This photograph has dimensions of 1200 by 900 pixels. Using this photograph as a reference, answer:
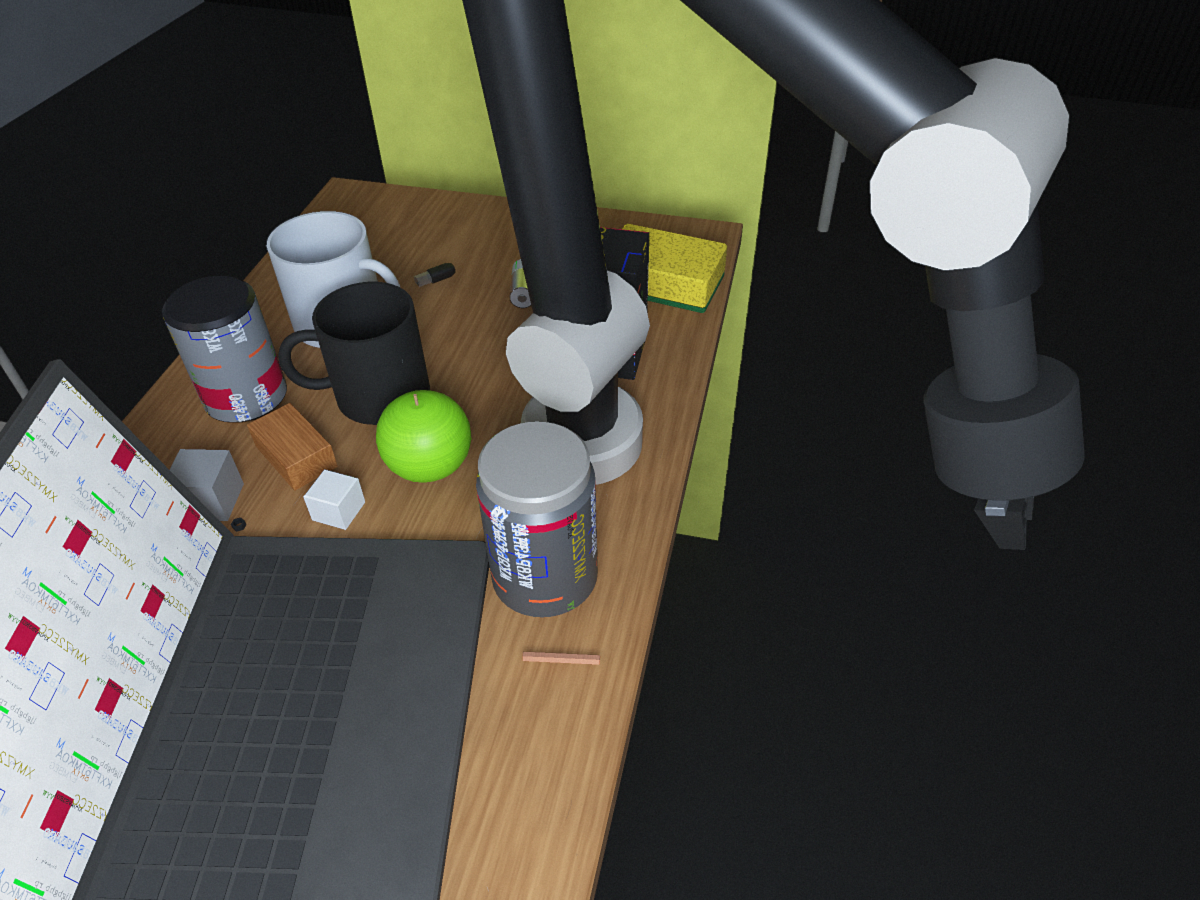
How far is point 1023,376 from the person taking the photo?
509mm

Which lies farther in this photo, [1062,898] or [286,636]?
[1062,898]

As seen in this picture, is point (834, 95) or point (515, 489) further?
point (515, 489)

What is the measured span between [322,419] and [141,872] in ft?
1.282

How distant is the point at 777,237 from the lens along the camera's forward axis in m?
2.356

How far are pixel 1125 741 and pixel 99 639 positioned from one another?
1.420 metres

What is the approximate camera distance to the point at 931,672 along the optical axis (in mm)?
1467

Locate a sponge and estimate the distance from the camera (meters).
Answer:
[683,269], 0.890 meters

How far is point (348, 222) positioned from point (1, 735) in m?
0.537

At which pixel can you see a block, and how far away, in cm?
(210, 478), 70.1 cm

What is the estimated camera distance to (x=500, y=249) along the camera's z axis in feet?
3.238

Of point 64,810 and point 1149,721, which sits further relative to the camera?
point 1149,721

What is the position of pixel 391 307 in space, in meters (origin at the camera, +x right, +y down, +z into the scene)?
(-0.185, -0.126, 0.803)

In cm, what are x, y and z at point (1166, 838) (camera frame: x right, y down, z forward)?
(80.0, 54.9, 127.9)

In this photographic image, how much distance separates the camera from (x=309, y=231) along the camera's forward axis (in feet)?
2.869

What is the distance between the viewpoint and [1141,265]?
2246mm

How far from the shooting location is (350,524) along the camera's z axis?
0.719m

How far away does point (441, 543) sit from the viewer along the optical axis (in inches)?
27.13

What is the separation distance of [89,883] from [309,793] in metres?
0.126
